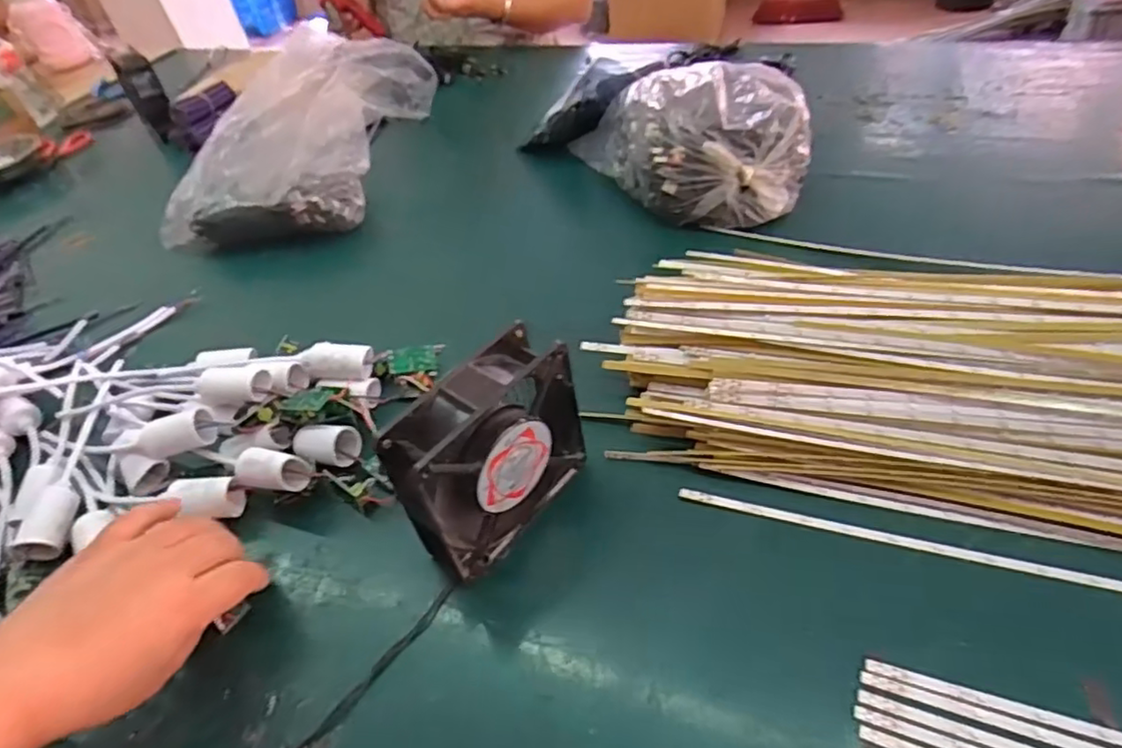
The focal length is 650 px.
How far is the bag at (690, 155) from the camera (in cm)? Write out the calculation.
Endpoints: (568, 146), (812, 146)
Physical size ≈ 26.0 cm
Size in pixels = 812 - 568 = 244 px
Distance from the camera = focal length * physical size / size in pixels = 650 * 26.0 / 244 = 69.3 cm
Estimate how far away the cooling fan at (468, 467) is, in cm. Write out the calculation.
Endpoints: (402, 505), (569, 354)
Physical size ≈ 14.0 cm
Size in pixels = sqrt((569 - 402)^2 + (505 - 354)^2) = 225 px
Distance from the camera = focal length * physical size / size in pixels = 650 * 14.0 / 225 = 40.4 cm
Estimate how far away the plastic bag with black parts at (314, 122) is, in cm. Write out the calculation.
Endpoints: (163, 245), (435, 74)
Physical size ≈ 40.3 cm
Size in pixels = sqrt((435 - 163)^2 + (245 - 74)^2) = 321 px
Distance from the camera = focal length * physical size / size in pixels = 650 * 40.3 / 321 = 81.6 cm
